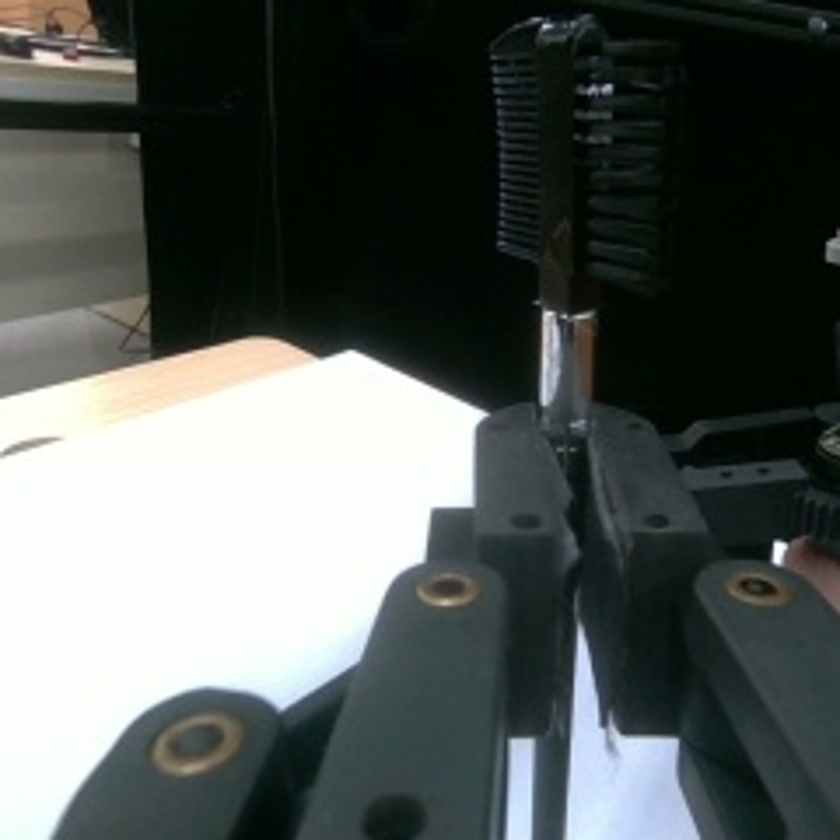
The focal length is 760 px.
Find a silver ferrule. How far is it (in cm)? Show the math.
Location: (565, 344)
Edges: (560, 439), (570, 317)
Size in pixels = sqrt((570 - 560)**2 + (439 - 317)**2) = 122 px
True size ~ 1.7 cm
Distance from the camera = focal length * true size / size in pixels = 760 * 1.7 / 122 = 10.6 cm
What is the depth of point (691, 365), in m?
1.17
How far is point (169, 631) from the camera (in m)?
0.33
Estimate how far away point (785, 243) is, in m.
1.04
